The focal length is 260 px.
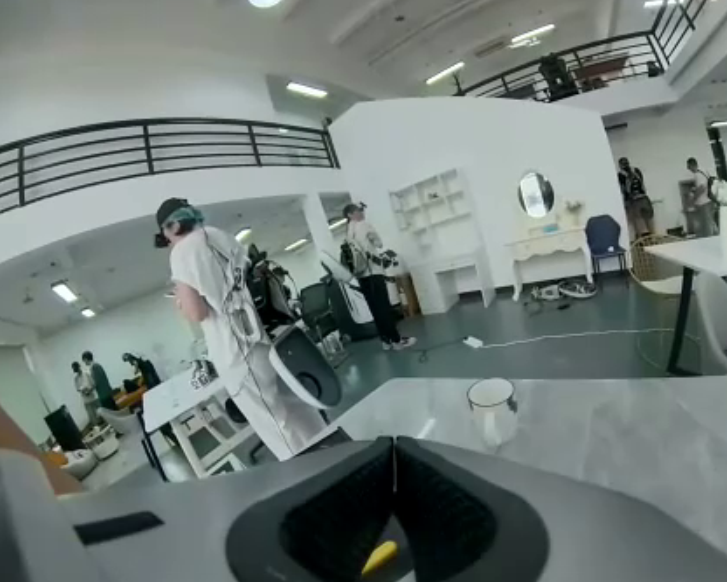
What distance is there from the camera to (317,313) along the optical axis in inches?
125.47

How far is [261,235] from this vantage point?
5.662 m

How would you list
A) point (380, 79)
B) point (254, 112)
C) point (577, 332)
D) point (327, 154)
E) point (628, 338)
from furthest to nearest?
1. point (380, 79)
2. point (327, 154)
3. point (254, 112)
4. point (577, 332)
5. point (628, 338)

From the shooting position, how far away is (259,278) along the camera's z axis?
3.939 ft

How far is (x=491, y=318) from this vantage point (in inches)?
110.39

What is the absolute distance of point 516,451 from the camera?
13.08 inches

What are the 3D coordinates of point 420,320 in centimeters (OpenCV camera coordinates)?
(80.3, 42.1, 364.4)

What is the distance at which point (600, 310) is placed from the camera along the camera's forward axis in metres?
1.946

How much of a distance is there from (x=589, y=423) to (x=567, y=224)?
11.160ft

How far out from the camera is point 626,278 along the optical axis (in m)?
2.290

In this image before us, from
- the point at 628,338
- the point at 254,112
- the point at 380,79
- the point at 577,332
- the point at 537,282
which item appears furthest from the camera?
the point at 380,79

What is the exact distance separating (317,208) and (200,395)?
11.279ft

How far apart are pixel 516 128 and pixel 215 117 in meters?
4.057

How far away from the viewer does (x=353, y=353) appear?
326.4cm

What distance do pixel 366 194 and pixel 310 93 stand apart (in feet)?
9.732

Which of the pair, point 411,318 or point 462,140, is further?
point 411,318

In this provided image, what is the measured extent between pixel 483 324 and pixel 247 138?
4095mm

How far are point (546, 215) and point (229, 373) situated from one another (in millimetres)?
3631

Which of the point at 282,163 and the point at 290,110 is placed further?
the point at 290,110

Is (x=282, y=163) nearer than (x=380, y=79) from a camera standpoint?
Yes

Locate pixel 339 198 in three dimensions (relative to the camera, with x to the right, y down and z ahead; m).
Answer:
(-0.456, -1.728, 4.813)

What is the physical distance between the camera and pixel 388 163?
12.690ft

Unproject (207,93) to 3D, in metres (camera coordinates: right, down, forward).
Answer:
(-2.327, -2.865, 3.118)
